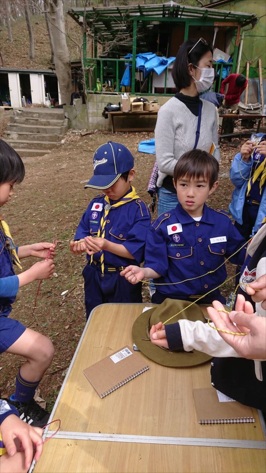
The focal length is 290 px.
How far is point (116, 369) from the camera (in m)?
1.45
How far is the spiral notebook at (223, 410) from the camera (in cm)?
124.8
